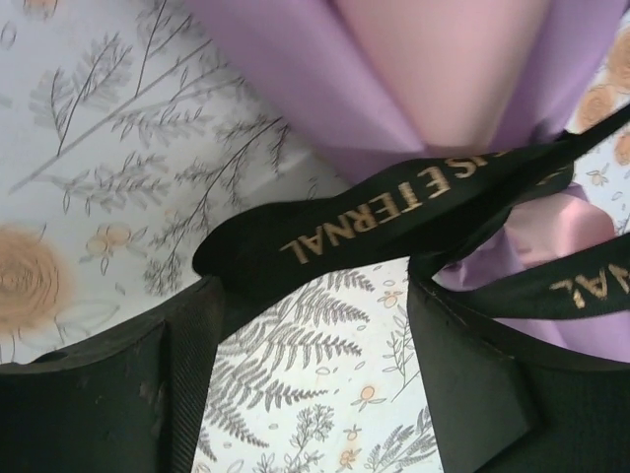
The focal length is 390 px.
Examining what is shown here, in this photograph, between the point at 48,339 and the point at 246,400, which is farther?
the point at 246,400

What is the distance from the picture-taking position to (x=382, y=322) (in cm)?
22.0

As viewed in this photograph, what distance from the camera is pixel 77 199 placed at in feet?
0.53

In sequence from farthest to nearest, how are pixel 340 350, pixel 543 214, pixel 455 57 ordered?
pixel 340 350
pixel 543 214
pixel 455 57

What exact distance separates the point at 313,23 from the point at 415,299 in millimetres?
96

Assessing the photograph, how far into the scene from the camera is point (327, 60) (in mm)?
125

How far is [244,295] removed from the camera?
0.15m

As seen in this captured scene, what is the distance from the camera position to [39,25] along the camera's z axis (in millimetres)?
149

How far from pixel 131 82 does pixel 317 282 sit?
127mm

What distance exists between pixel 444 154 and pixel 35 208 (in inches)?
6.56

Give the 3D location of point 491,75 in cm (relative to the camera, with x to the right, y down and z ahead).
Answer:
(5.8, -5.3, 12.6)

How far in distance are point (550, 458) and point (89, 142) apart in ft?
0.60

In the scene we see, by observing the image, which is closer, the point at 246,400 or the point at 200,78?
the point at 200,78

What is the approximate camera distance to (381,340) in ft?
0.73

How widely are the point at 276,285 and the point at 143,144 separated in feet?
0.28

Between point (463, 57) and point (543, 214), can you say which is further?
point (543, 214)

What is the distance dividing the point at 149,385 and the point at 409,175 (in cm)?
10.2

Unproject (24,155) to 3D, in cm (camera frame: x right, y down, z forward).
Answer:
(-11.8, -3.3, 15.4)

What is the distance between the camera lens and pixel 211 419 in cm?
19.8

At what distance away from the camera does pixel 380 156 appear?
0.482 ft

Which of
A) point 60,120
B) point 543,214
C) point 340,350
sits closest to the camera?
point 60,120

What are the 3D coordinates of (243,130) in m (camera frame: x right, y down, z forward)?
(-0.033, -0.049, 0.179)

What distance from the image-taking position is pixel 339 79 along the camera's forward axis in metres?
0.13
